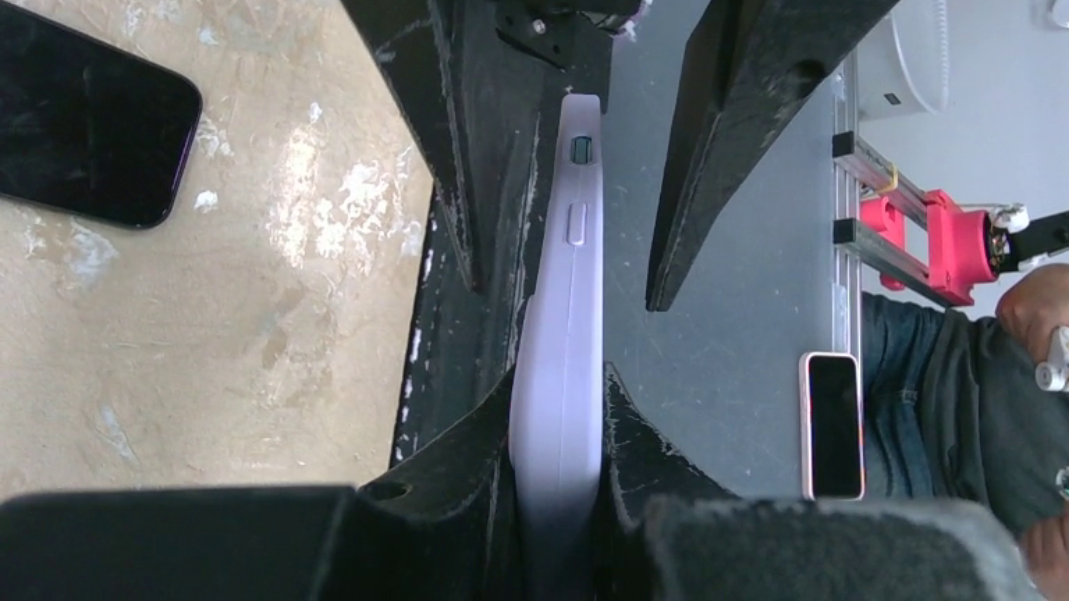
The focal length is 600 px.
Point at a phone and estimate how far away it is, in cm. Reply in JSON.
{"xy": [100, 113], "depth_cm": 23.5}
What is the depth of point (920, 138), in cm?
209.2
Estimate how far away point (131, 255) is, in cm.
24.3
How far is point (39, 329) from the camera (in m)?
0.221
